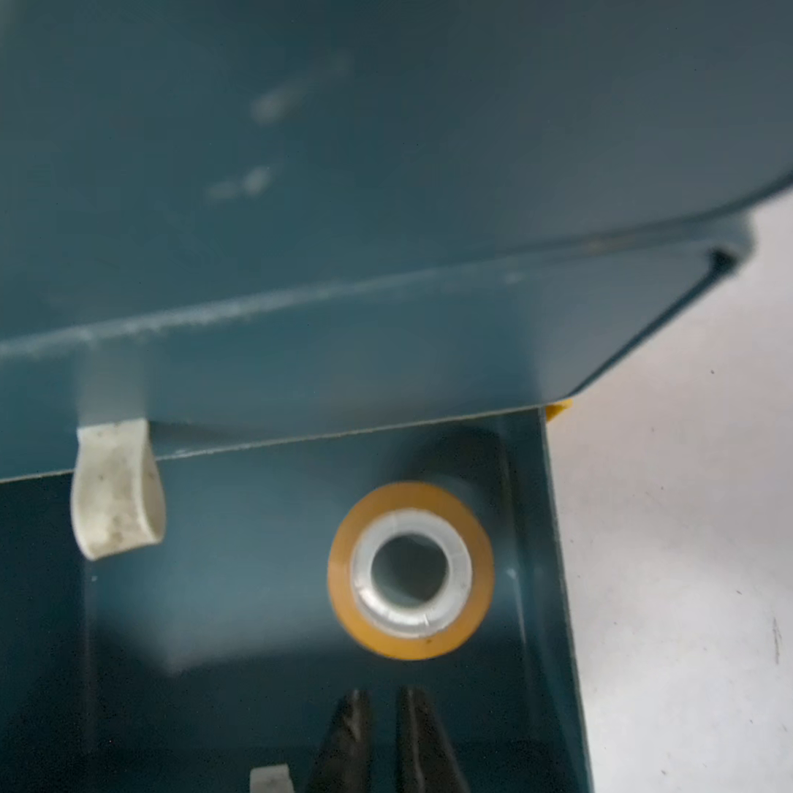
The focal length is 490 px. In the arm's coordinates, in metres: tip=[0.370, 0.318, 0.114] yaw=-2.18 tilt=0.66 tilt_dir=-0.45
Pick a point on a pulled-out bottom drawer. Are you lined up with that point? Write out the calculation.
Pulled-out bottom drawer: pixel (17, 645)
Spot straight below the gripper: (418, 630)
Error right in the picture ~ -0.138 m
Error up in the picture ~ -0.003 m
Picture right, in the arm's axes = (cos(yaw), sin(yaw)) = (cos(-2.18), sin(-2.18)) = (-0.572, -0.820)
Picture up, in the arm's axes = (-sin(yaw), cos(yaw)) = (0.820, -0.572)
Move = error right * picture right + error up * picture up = -0.138 * (-0.572, -0.820) + (-0.003) * (0.820, -0.572) = (0.076, 0.115) m
Goal = tip + move = (0.370, 0.318) + (0.076, 0.115) = (0.446, 0.433) m
Distance to move = sqrt(0.076**2 + 0.115**2) = 0.138 m
Lined up (within 0.02 m)? 0.138 >= 0.02, so no
